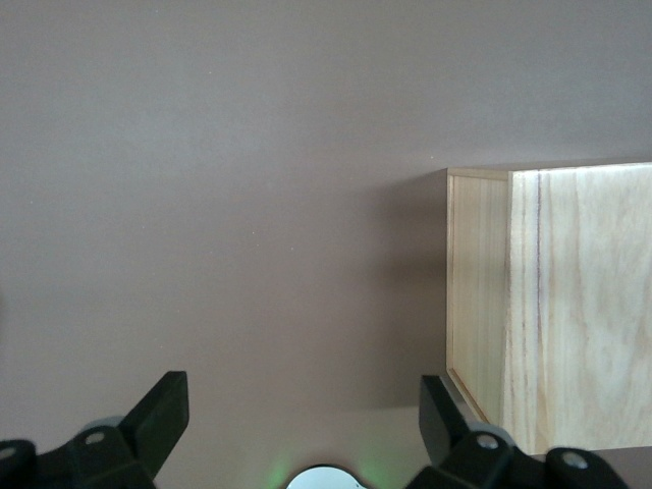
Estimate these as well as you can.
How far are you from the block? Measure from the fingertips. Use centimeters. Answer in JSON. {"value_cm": 37.5}
